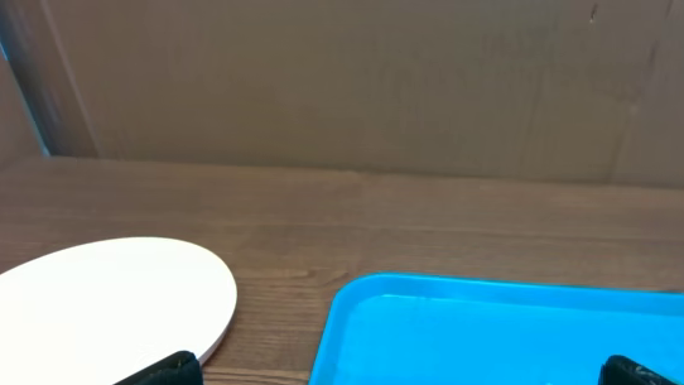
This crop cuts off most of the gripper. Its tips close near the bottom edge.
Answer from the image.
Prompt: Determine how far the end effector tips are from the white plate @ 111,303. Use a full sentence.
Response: Measured at the fingertips, my distance to the white plate @ 111,303 is 33.9 centimeters.

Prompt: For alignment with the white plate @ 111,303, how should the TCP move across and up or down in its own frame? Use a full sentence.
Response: The gripper should go 23.9 centimeters to the left and 13.1 centimeters down.

